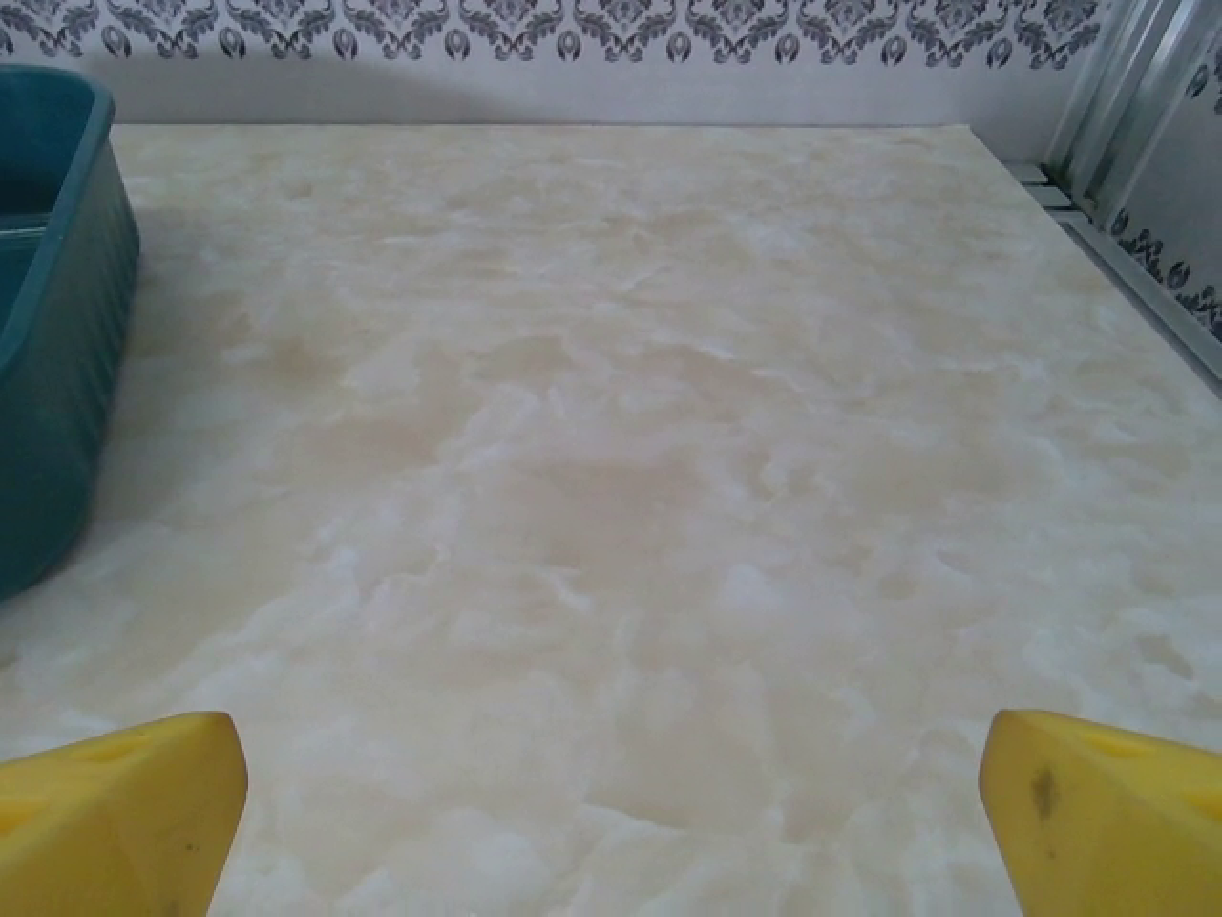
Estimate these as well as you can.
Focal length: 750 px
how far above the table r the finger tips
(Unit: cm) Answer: 8.0 cm
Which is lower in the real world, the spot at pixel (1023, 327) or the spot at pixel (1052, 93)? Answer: the spot at pixel (1023, 327)
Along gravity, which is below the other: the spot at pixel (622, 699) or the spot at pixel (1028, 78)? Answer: the spot at pixel (622, 699)
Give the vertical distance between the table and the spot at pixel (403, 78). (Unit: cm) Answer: 2.3 cm
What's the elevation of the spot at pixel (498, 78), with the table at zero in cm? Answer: 2.3 cm
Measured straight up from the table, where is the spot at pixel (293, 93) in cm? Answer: 1.6 cm
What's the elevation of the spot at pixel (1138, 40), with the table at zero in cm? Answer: 5.2 cm
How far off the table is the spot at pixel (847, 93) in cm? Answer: 1.8 cm
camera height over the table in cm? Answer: 17.2 cm
